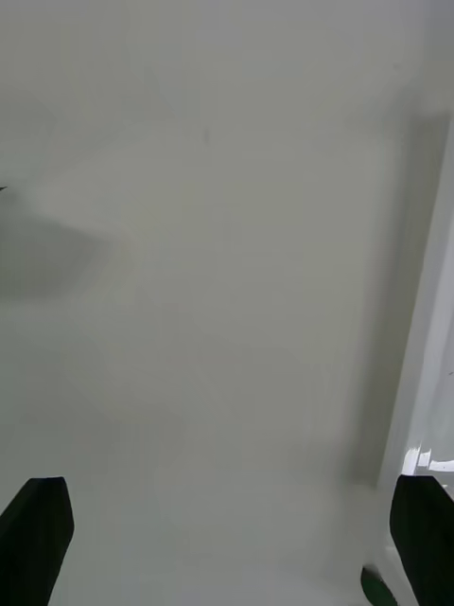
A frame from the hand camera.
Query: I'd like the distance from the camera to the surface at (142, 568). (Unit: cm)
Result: 33.8
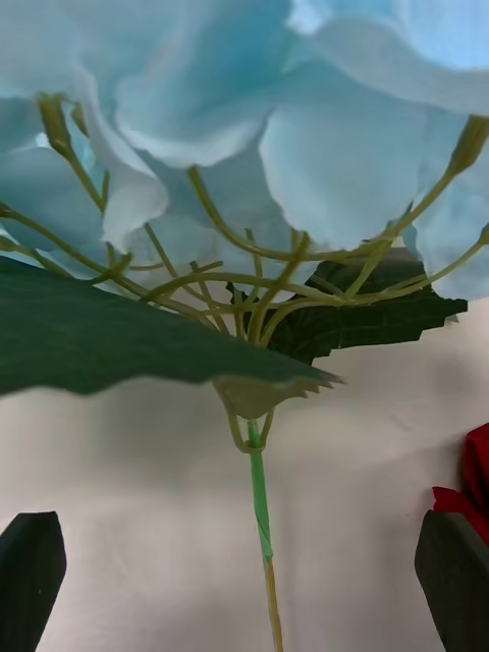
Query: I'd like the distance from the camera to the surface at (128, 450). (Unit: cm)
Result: 13.6
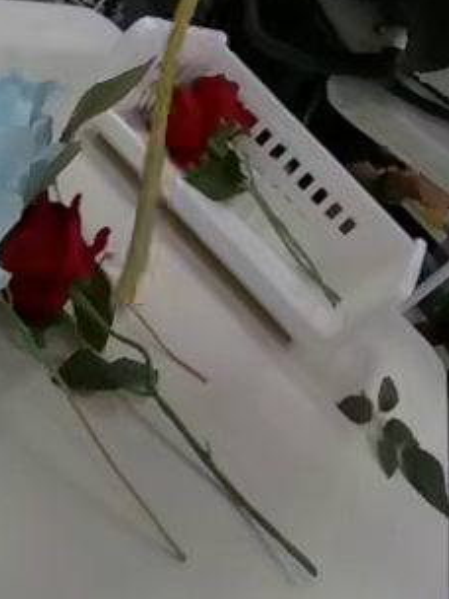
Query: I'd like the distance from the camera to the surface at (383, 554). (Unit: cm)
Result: 61.9
